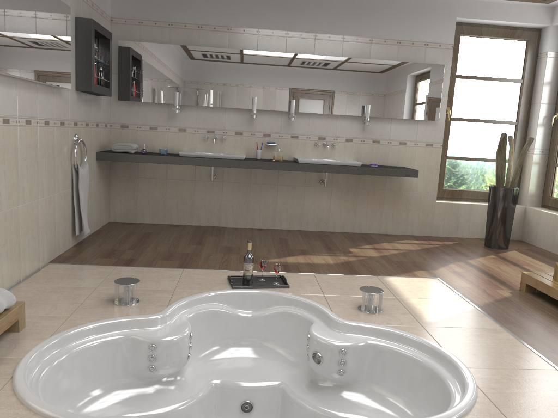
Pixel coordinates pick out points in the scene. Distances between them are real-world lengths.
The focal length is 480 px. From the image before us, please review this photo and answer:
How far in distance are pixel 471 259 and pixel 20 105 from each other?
3913 millimetres

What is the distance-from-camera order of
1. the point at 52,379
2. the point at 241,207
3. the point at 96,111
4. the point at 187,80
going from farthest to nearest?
the point at 241,207 → the point at 187,80 → the point at 96,111 → the point at 52,379

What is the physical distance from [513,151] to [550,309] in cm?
236

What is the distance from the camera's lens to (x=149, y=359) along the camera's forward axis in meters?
2.56

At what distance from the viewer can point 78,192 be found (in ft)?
13.6

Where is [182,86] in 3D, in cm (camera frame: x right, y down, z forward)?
(-101, -127, 503)

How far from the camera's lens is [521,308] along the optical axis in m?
3.25

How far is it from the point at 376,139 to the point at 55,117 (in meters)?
3.25

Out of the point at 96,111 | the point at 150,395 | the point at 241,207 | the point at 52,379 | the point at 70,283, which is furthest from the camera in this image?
the point at 241,207

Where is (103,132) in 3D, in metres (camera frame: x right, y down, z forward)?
(-1.77, -0.77, 4.88)

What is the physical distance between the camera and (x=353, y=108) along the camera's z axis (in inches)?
204

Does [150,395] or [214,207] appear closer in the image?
[150,395]

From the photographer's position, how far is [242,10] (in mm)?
5031

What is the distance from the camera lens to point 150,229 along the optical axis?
502 cm

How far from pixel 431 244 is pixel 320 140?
1628mm

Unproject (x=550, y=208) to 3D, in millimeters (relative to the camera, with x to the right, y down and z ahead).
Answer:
(3053, -9, 5431)

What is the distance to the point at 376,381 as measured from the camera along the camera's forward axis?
2.70m

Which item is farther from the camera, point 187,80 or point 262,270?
point 187,80

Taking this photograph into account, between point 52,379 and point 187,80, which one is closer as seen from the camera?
point 52,379

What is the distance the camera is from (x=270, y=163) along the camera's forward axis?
189 inches

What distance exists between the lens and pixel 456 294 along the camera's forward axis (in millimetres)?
3470

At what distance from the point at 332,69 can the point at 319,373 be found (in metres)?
3.41

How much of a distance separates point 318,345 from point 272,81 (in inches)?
126
